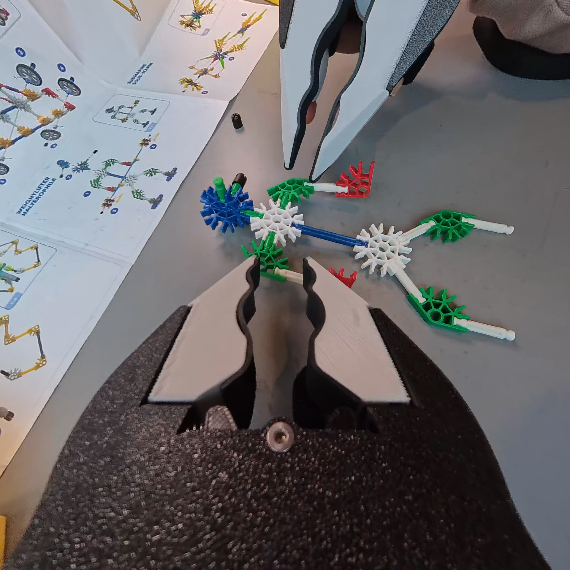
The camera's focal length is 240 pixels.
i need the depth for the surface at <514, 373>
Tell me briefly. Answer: 13.7 cm.
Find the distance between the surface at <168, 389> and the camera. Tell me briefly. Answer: 6.5 cm, roughly.
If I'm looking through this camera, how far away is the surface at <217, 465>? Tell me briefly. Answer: It's about 4.7 cm away.
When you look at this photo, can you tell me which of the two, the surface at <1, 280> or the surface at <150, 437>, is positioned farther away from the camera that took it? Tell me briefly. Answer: The surface at <1, 280> is deeper.
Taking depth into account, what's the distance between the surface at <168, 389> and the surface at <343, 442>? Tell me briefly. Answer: 4.7 cm or so.
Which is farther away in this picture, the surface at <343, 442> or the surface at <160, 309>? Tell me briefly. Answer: Looks like the surface at <160, 309>.
